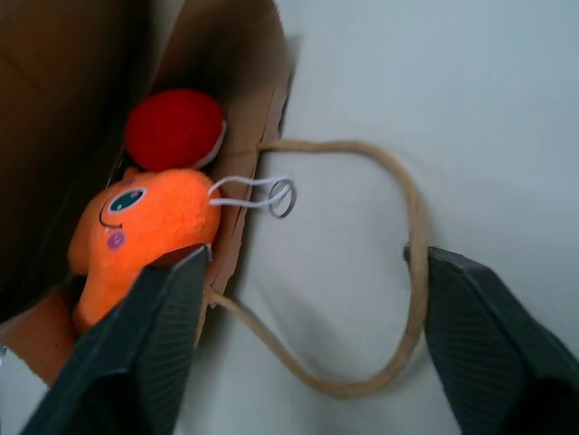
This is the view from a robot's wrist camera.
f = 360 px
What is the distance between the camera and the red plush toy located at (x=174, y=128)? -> The camera is 18 cm from the red plush toy located at (x=174, y=128).
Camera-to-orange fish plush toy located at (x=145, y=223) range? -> Looks like 16 cm.
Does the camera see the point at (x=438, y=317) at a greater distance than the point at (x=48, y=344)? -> No
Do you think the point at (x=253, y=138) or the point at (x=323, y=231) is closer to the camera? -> The point at (x=323, y=231) is nearer.
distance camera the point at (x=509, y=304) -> I'd say 7 cm.
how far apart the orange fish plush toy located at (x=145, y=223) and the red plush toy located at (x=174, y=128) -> It comes to 5 cm.
